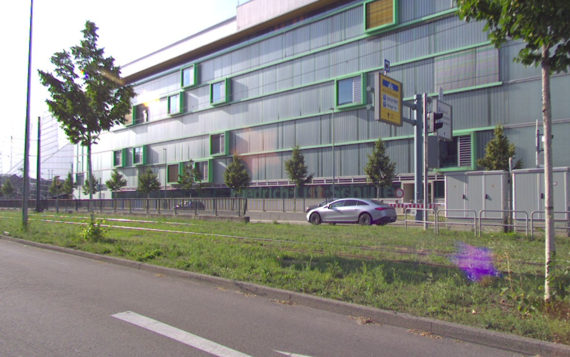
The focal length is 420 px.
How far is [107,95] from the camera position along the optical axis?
1275cm

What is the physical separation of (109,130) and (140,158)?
63118 millimetres

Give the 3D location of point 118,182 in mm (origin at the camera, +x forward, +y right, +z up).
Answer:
(70360, -27218, -626)

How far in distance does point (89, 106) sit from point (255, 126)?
140 ft

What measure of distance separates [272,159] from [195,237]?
1493 inches

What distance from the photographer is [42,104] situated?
39.3 ft

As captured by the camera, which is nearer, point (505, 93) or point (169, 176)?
point (505, 93)

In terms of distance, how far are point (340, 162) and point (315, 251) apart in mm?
35244

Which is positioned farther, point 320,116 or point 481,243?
point 320,116

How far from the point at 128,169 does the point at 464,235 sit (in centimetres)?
7320

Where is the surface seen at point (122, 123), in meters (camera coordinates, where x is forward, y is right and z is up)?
(13.29, -5.00, 1.63)

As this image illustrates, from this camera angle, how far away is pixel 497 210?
14.5 m

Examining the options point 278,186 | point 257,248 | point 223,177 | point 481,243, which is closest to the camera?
point 257,248

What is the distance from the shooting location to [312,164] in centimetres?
4823

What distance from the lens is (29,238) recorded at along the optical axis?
45.6 ft

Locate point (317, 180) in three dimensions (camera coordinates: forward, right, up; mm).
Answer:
(47738, 3794, -174)

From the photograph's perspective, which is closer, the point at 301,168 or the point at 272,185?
the point at 301,168

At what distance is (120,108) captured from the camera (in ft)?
44.2

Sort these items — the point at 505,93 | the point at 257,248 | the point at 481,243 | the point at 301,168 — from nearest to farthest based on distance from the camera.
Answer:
the point at 257,248
the point at 481,243
the point at 505,93
the point at 301,168

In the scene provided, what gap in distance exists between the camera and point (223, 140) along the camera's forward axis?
62606mm

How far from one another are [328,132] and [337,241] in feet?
113

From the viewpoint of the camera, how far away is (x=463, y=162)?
1404 inches

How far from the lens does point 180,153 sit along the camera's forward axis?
67.0 metres
